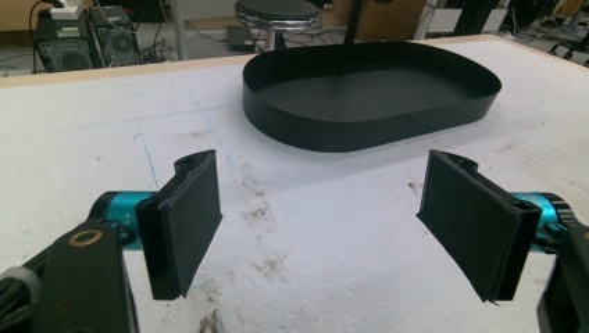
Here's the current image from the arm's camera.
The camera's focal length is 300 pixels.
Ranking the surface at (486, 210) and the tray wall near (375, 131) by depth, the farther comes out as the tray wall near (375, 131).
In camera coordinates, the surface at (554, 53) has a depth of 2769 millimetres.
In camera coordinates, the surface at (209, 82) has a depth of 322 millimetres.
